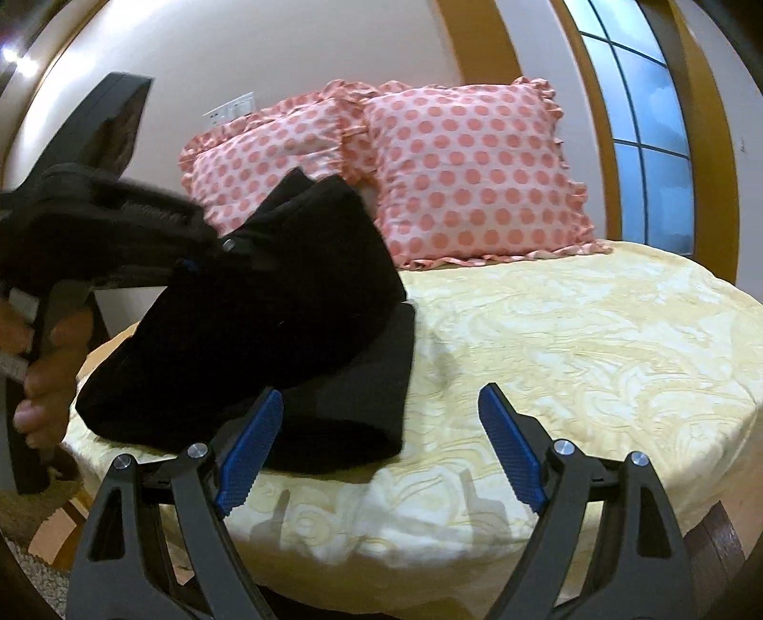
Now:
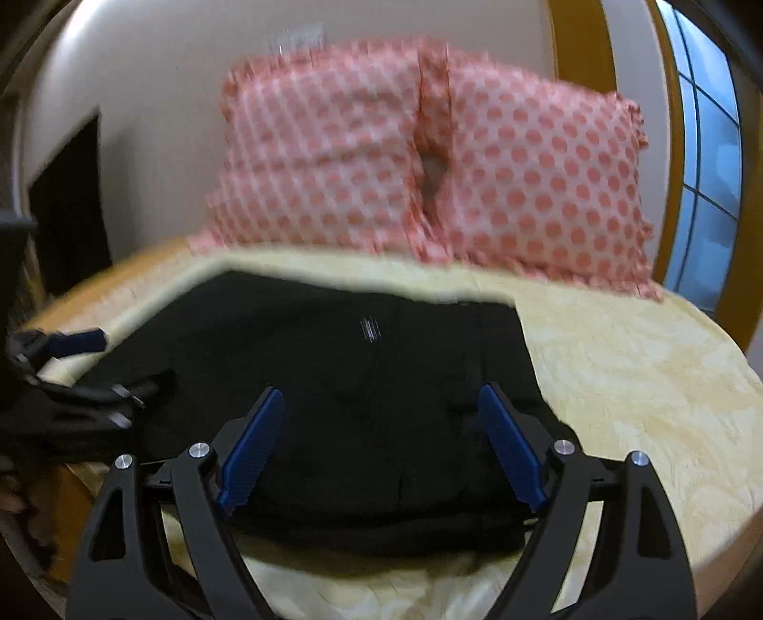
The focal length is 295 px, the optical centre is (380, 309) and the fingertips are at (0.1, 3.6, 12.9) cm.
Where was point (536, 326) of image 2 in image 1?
[465, 300]
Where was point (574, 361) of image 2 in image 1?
[499, 316]
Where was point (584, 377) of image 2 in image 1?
[508, 325]
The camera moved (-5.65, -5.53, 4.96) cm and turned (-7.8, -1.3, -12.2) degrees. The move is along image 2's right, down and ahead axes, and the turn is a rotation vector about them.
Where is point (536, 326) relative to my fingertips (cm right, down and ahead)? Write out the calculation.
Match in image 1: (465, 300)
Lens distortion: too large to triangulate
Depth ~ 28.9 cm
Right of the camera ~ 16.9 cm
Down from the camera ~ 1.8 cm
Offset = (right, down, depth) - fingertips = (16.9, 1.8, 28.9) - (0.1, 3.6, 12.9) = (16.8, -1.8, 16.0) cm
Would the fingertips close on that exact spot? no
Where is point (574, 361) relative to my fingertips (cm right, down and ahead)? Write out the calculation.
Match in image 1: (499, 316)
Lens distortion: too large to triangulate
Depth ~ 23.2 cm
Right of the camera ~ 18.3 cm
Down from the camera ~ 4.9 cm
Offset = (right, down, depth) - fingertips = (18.3, 4.9, 23.2) - (0.1, 3.6, 12.9) = (18.2, 1.3, 10.3) cm
Would the fingertips close on that exact spot? no
